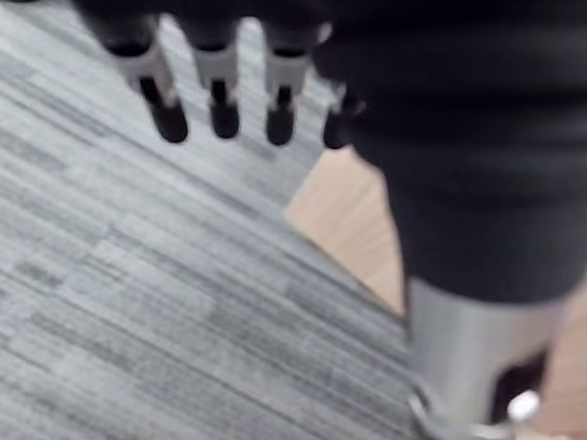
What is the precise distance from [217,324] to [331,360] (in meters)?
0.149

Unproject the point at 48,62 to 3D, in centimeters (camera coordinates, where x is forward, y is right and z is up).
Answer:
(55.9, -36.7, 23.7)

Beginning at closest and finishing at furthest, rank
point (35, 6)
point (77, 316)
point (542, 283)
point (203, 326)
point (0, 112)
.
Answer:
point (542, 283), point (77, 316), point (203, 326), point (0, 112), point (35, 6)

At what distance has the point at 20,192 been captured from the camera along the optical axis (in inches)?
17.27

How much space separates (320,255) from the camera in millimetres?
553

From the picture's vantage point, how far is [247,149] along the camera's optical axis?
613 millimetres

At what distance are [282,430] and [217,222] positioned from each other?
0.265 meters

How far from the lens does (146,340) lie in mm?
407

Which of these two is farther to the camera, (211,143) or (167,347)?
(211,143)

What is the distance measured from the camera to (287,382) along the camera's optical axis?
441 mm

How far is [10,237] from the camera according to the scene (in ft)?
1.340

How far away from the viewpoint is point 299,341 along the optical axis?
0.472 m

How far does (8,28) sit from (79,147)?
0.251 metres

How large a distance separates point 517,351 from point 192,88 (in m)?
0.673

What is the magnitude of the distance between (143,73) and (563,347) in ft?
1.460

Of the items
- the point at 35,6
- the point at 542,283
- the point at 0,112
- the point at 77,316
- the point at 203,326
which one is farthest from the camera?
the point at 35,6

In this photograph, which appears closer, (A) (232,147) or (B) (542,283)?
(B) (542,283)

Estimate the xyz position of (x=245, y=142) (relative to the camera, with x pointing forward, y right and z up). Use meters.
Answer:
(0.621, -0.079, 0.129)

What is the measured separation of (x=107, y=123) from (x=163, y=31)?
26.3 cm

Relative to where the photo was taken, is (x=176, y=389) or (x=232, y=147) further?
(x=232, y=147)

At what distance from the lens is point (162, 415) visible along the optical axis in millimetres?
378

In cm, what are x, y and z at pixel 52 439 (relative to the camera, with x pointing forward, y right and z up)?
(33.5, -21.7, -19.7)

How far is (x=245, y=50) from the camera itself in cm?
76.0
